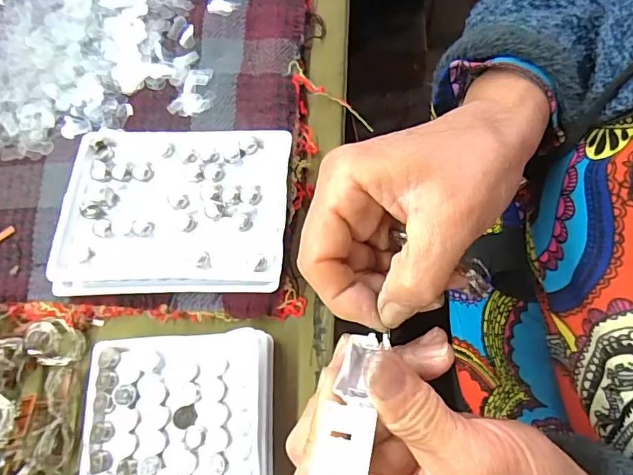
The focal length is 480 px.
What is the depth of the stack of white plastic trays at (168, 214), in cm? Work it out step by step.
Endpoints: (58, 215), (286, 215)
Physical size: about 13.6 cm
Size in the image = 286 - 58 = 228 px
Depth = focal length * physical size / size in the image = 480 * 13.6 / 228 = 28.6 cm
